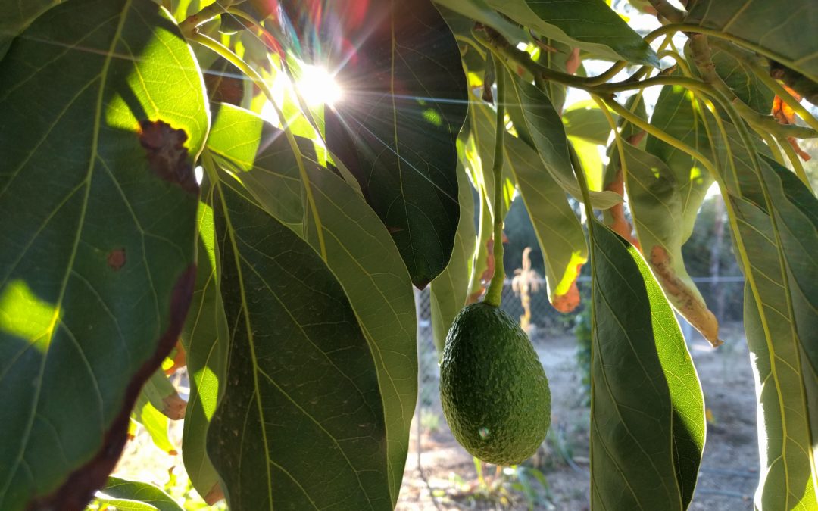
length (the avocado): 9.5cm
lens-to-large green leaf seen at (345, 255) distance: 52.5cm
the avocado grip opening: 6.1cm
the avocado stem seen at (497, 200) overall length: 13.4cm
range the large green leaf seen at (345, 255) to the avocado seen at (494, 386): 11.3cm
